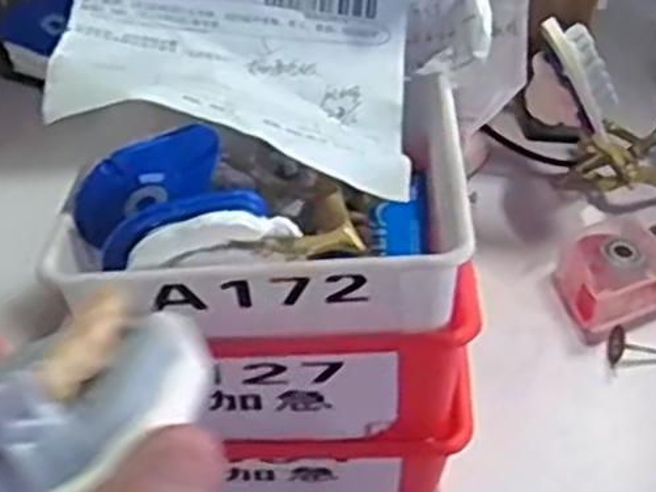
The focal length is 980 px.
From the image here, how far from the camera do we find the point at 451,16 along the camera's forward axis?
1.540 ft

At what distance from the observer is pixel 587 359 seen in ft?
1.711

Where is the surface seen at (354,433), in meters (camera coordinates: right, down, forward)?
(0.011, 0.076, 0.398)

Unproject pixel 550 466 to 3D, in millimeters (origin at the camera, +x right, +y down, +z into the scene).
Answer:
(110, 108, 473)

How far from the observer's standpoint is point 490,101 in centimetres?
49.0

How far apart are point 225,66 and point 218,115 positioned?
0.229 feet

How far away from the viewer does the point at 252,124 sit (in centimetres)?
38.6

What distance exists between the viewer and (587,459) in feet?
1.555

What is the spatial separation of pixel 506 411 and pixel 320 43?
204 mm

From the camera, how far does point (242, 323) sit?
1.203ft

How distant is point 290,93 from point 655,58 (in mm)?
445

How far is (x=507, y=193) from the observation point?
62.2 centimetres

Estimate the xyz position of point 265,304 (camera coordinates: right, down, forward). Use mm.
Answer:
(-22, 21, 362)

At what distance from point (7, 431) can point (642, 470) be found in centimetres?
34.4

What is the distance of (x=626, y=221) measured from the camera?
0.574 metres

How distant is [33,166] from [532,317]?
0.977 feet

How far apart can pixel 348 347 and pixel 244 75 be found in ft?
0.472

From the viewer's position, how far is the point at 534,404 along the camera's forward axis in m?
0.499
